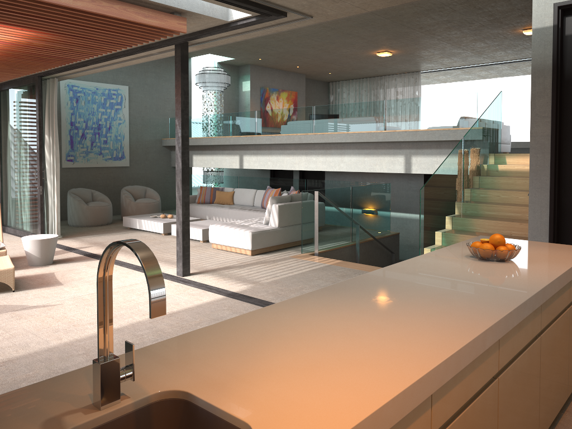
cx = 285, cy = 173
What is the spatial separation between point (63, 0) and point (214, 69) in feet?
33.0

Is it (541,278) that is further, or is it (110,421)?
(541,278)

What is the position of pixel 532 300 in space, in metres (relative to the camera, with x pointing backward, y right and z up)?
(-2.27, 1.13, -0.58)

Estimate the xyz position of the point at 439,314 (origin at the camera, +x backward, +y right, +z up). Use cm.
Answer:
(-199, 62, -57)

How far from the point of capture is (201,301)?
5.24 m

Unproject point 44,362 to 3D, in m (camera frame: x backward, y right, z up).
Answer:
(-3.71, -1.81, -1.43)

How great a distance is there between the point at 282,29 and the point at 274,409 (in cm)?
486

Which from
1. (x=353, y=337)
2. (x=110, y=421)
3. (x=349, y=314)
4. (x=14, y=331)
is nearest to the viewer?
(x=110, y=421)

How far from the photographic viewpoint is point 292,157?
35.1 ft

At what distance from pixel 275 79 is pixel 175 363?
1493 centimetres

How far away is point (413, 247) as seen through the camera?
35.1 feet

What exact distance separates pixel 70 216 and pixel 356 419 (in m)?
10.5

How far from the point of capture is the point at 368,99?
58.1 feet

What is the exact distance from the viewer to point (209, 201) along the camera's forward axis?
1135 cm

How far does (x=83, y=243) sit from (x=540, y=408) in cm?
770

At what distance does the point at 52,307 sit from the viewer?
16.6ft

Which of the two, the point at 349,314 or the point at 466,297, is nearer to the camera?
the point at 349,314

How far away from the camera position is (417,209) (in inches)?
418

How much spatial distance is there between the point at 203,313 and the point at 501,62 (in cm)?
1308

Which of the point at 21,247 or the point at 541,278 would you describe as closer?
the point at 541,278

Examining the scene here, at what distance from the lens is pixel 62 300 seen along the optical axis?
528 centimetres

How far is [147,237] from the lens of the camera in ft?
30.0

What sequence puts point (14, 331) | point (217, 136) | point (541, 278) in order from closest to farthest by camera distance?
point (541, 278)
point (14, 331)
point (217, 136)
